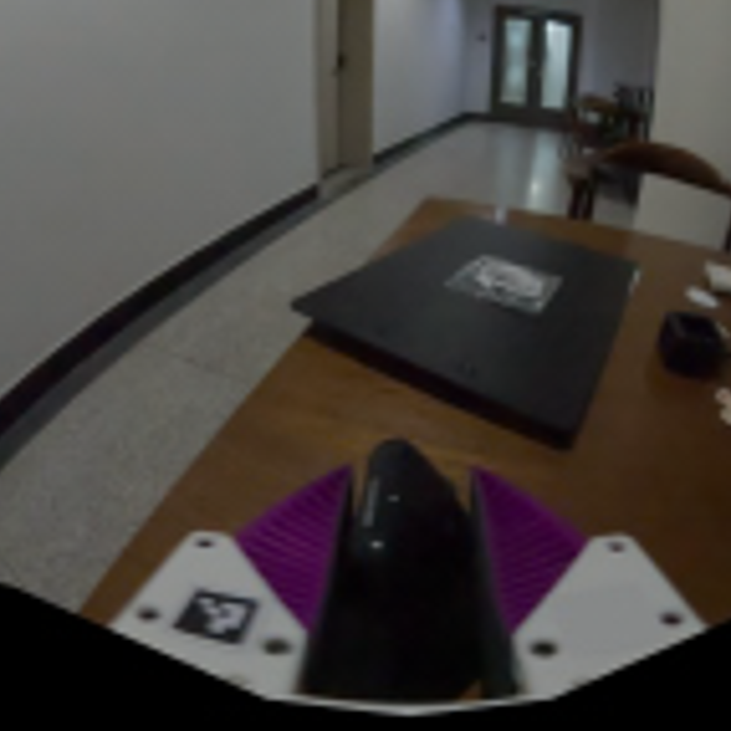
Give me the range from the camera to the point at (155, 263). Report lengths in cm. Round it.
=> 176 cm.
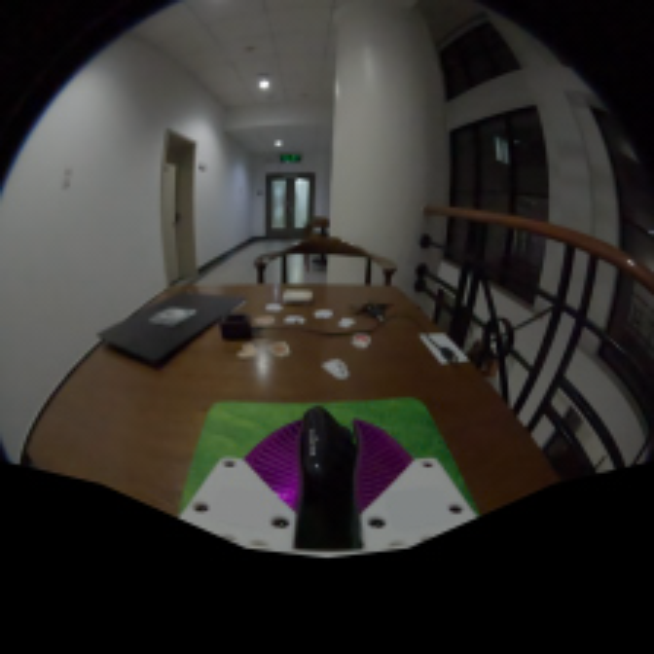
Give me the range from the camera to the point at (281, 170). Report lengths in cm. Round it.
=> 585 cm.
